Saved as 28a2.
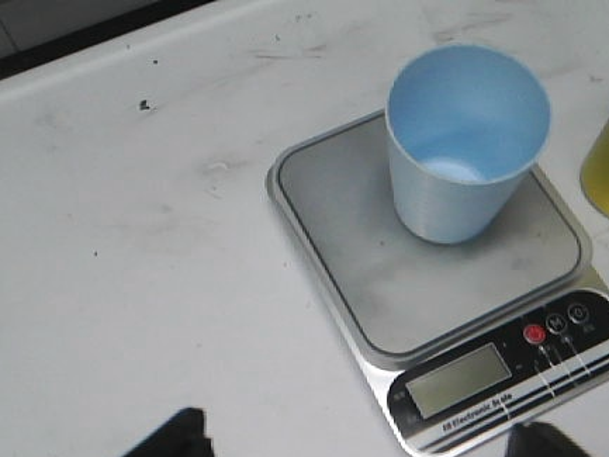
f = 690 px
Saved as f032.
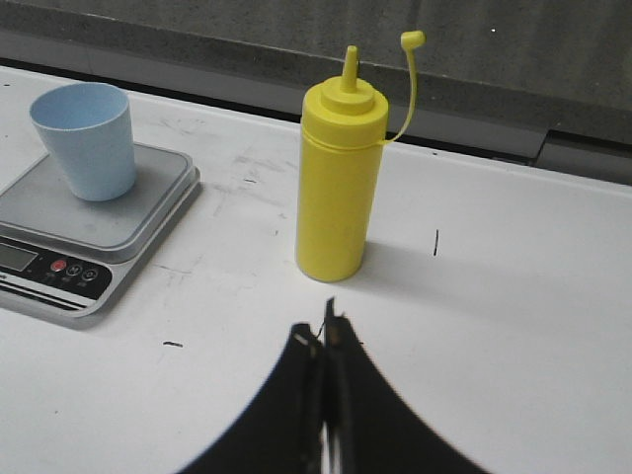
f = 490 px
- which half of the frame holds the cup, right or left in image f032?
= left
